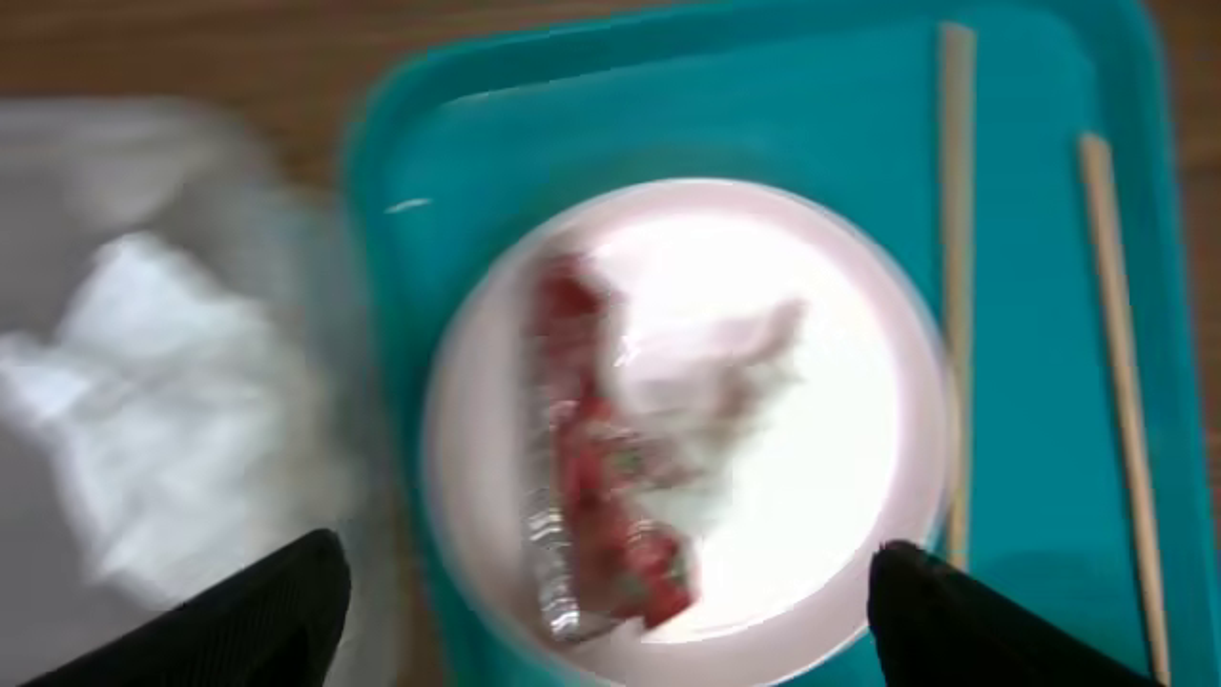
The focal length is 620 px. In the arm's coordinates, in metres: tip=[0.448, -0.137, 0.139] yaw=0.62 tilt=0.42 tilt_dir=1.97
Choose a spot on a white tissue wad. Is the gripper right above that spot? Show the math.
White tissue wad: pixel (166, 399)
Where the gripper would land: (574, 425)
Gap right in the picture ≈ -0.130 m
Gap up in the picture ≈ 0.009 m
Picture right, in the arm's axes = (cos(yaw), sin(yaw)) = (cos(0.62), sin(0.62)) = (0.814, 0.581)
Picture up, in the arm's axes = (-sin(yaw), cos(yaw)) = (-0.581, 0.814)
Move = gap right × picture right + gap up × picture up = -0.130 × (0.814, 0.581) + 0.009 × (-0.581, 0.814) = (-0.111, -0.068) m
Target = tip + move = (0.448, -0.137) + (-0.111, -0.068) = (0.337, -0.205) m
Length of the move = √((-0.111)² + (-0.068)²) = 0.130 m
Lined up (within 0.02 m)? 0.130 ≥ 0.02, so no
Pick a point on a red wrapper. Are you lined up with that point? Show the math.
Red wrapper: pixel (607, 464)
Where the gripper would land: (574, 425)
Gap right in the picture ≈ 0.012 m
Gap up in the picture ≈ -0.015 m
Picture right, in the arm's axes = (cos(yaw), sin(yaw)) = (cos(0.62), sin(0.62)) = (0.814, 0.581)
Picture up, in the arm's axes = (-sin(yaw), cos(yaw)) = (-0.581, 0.814)
Move = gap right × picture right + gap up × picture up = 0.012 × (0.814, 0.581) + (-0.015) × (-0.581, 0.814) = (0.018, -0.005) m
Target = tip + move = (0.448, -0.137) + (0.018, -0.005) = (0.466, -0.142) m
Length of the move = √(0.018² + (-0.005)²) = 0.019 m
Lined up (within 0.02 m)? 0.019 < 0.02, so yes
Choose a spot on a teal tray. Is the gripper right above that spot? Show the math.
Teal tray: pixel (773, 94)
Where the gripper would land: (574, 425)
Gap right in the picture ≈ 0.074 m
Gap up in the picture ≈ 0.123 m
Picture right, in the arm's axes = (cos(yaw), sin(yaw)) = (cos(0.62), sin(0.62)) = (0.814, 0.581)
Picture up, in the arm's axes = (-sin(yaw), cos(yaw)) = (-0.581, 0.814)
Move = gap right × picture right + gap up × picture up = 0.074 × (0.814, 0.581) + 0.123 × (-0.581, 0.814) = (-0.011, 0.143) m
Target = tip + move = (0.448, -0.137) + (-0.011, 0.143) = (0.437, 0.006) m
Length of the move = √((-0.011)² + 0.143²) = 0.143 m
Lined up (within 0.02 m)? 0.143 ≥ 0.02, so no
